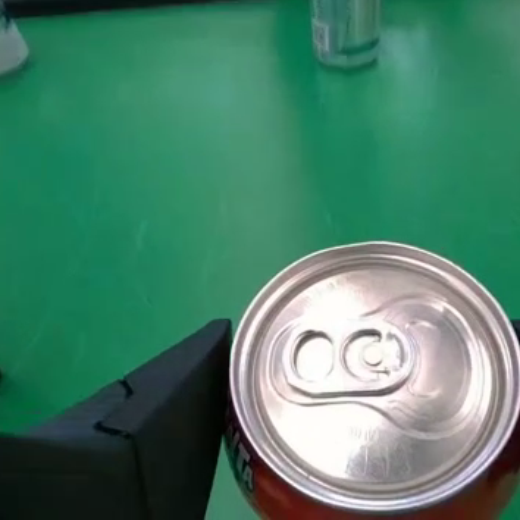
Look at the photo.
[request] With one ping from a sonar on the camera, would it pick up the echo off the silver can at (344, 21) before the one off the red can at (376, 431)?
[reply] no
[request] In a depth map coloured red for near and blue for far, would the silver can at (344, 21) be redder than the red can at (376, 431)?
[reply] no
